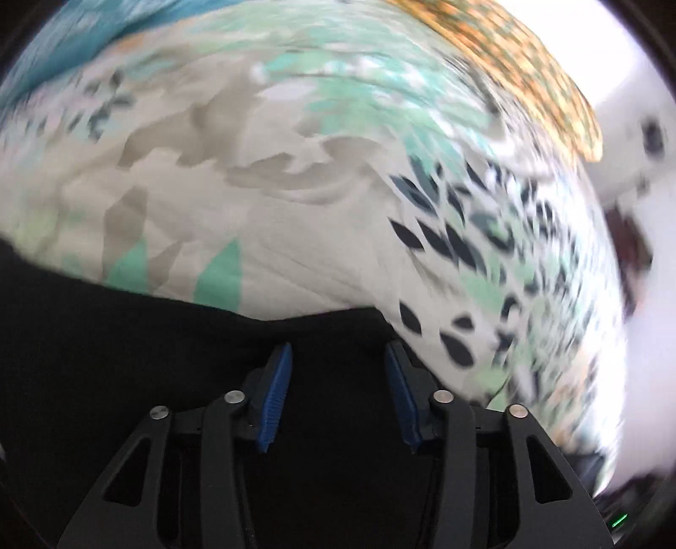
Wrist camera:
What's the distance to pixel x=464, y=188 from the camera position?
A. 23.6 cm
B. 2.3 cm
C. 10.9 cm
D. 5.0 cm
A. 23.6 cm
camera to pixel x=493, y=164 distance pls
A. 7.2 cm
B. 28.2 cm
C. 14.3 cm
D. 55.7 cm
B. 28.2 cm
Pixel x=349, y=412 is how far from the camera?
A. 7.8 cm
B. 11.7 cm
B. 11.7 cm
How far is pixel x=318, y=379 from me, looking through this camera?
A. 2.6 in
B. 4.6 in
B. 4.6 in
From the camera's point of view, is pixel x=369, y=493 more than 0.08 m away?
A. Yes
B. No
A. Yes
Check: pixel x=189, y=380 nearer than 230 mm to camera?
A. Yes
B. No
A. Yes
